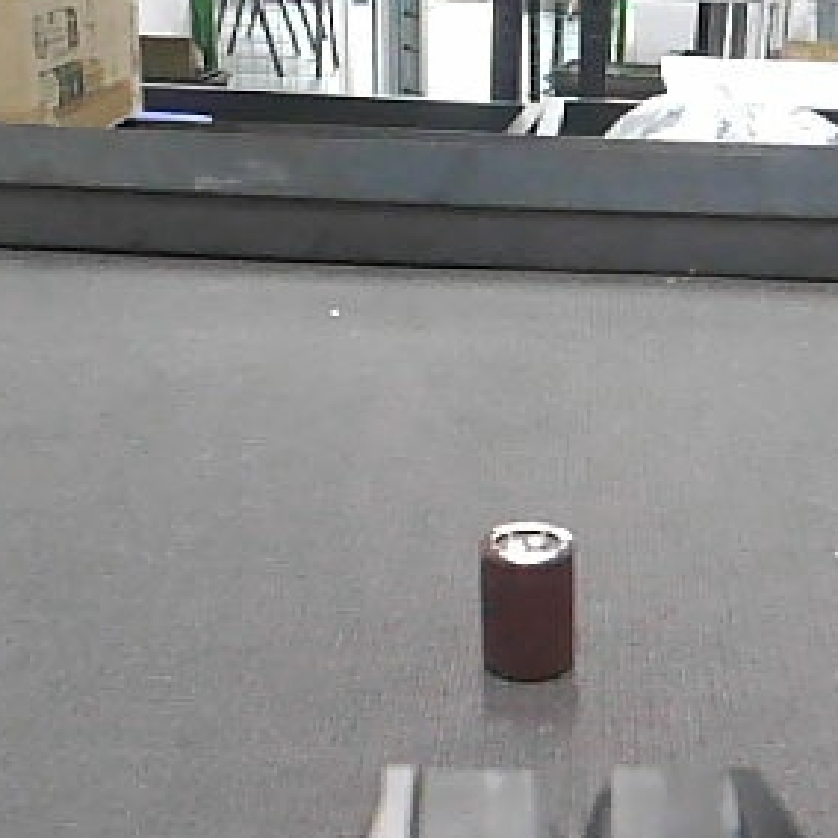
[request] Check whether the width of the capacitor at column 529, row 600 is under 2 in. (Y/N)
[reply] Y
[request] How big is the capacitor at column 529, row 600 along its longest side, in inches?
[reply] 2.0 in
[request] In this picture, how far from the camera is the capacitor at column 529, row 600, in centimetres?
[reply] 44.6 cm
